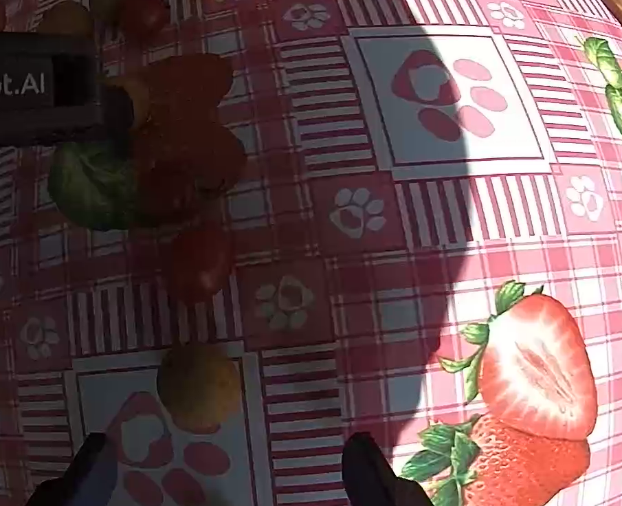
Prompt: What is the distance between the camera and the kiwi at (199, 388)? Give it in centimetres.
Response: 11.4

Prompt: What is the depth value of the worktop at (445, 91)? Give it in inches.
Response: 6.1

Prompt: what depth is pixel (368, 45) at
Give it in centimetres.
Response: 16.1

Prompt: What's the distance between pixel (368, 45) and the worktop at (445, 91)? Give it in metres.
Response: 0.036

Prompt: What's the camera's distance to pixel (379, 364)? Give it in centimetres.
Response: 13.4

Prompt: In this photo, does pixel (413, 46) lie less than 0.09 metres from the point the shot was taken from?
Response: no

